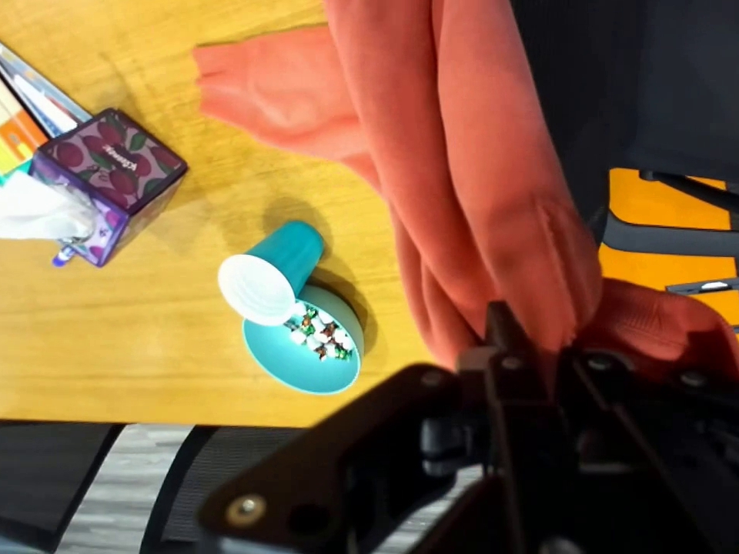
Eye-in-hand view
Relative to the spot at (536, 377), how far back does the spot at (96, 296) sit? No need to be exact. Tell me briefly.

It's 79 cm deeper.

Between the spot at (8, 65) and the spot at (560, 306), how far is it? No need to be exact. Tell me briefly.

My estimate is 76 cm.

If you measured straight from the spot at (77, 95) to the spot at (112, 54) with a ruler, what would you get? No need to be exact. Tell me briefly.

My estimate is 8 cm.

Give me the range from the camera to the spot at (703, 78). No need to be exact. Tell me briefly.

Depth: 69 cm.

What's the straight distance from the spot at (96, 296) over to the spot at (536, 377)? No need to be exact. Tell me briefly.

That's roughly 91 cm.

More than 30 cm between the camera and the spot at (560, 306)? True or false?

false

